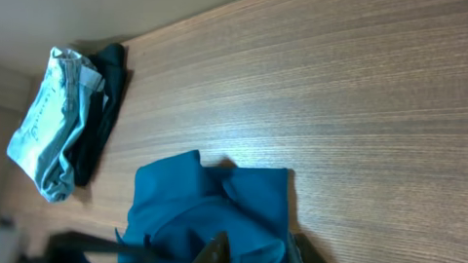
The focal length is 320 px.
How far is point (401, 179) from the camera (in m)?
0.32
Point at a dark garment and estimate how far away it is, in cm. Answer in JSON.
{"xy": [108, 58], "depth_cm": 63.5}
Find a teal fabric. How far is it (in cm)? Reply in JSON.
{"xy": [197, 201], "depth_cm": 38.9}
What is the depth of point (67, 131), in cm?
59.6
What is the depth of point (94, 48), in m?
0.72
